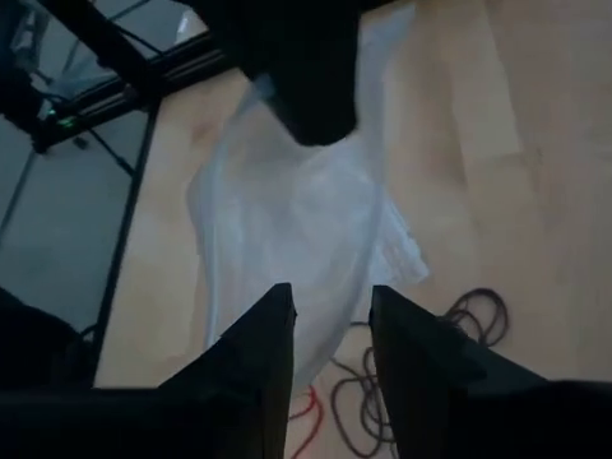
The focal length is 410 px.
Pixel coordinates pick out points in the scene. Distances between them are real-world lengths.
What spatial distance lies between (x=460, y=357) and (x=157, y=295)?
400 mm

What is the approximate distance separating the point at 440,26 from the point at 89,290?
0.473 meters

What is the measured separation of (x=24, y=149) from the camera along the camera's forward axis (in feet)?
7.481

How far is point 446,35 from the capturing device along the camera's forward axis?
0.397m

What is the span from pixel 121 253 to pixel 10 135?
8.615 ft

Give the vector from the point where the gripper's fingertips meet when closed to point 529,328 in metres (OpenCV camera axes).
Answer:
(0.135, 0.043, 0.156)

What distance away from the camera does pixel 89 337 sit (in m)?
0.435

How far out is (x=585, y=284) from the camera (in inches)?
10.32

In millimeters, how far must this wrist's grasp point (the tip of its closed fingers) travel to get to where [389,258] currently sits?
223

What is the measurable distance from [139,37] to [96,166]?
0.621 feet

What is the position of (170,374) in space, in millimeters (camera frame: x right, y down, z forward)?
(-124, 132, 371)

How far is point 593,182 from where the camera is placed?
11.22 inches

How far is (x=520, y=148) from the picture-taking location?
1.041 ft

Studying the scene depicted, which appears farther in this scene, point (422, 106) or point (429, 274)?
point (422, 106)

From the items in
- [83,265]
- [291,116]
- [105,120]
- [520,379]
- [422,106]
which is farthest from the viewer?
[105,120]

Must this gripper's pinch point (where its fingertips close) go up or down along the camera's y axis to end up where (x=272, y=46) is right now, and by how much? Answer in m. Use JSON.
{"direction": "up", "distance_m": 0.056}

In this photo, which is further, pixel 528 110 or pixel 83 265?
pixel 83 265

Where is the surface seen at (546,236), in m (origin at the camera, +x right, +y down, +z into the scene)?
(0.161, 0.005, 0.283)

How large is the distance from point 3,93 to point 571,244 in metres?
0.729

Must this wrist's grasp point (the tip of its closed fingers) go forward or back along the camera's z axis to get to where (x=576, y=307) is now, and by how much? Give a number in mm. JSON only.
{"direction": "forward", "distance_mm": 149}

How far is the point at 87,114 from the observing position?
2.085 ft

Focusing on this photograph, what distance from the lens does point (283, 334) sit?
7.8 centimetres

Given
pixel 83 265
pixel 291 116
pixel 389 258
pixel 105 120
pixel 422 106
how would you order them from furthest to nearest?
pixel 105 120 → pixel 83 265 → pixel 422 106 → pixel 389 258 → pixel 291 116

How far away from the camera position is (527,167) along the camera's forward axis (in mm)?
309

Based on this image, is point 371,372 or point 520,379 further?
point 371,372

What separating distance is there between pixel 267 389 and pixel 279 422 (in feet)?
0.065

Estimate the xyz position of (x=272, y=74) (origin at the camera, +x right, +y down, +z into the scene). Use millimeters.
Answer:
(-7, -33, 89)
